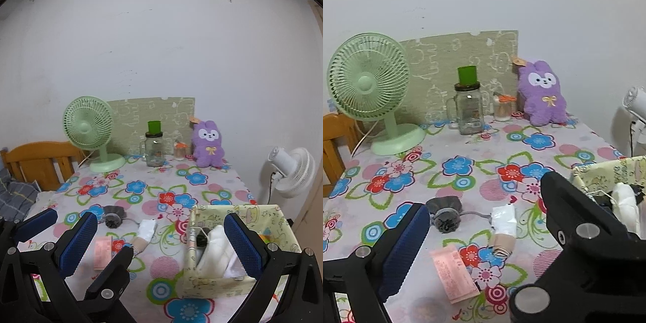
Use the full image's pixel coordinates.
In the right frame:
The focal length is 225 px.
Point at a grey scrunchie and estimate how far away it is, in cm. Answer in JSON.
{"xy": [444, 214], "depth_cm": 31.3}
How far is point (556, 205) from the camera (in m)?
0.084
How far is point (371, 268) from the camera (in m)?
0.064
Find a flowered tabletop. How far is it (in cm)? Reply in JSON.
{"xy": [470, 167], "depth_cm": 48.4}
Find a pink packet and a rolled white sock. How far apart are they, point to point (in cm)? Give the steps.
Pink packet: pixel (453, 276), depth ≈ 24.9 cm
Rolled white sock: pixel (503, 220), depth ≈ 33.0 cm
Gap in the image plane ≈ 8.3 cm
Depth gap = 33.0 - 24.9 = 8.1 cm
Distance = √(gap in the image plane² + depth gap²) = √(8.3² + 8.1²) = 11.6 cm
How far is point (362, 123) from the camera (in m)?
0.646
